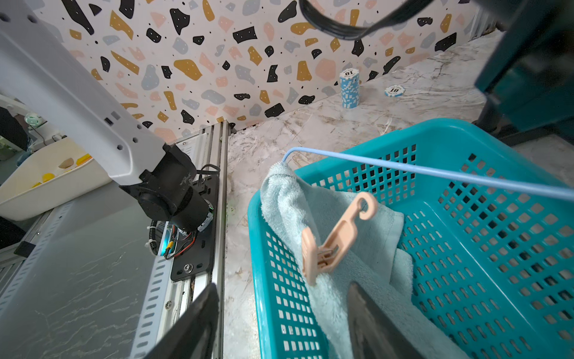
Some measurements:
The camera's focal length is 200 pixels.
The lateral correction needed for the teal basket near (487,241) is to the right.
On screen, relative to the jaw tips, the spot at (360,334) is lower.
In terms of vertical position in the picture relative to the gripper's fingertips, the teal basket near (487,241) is further up.
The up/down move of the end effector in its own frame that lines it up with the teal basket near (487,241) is 64 mm down.
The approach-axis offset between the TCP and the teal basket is 104 mm.
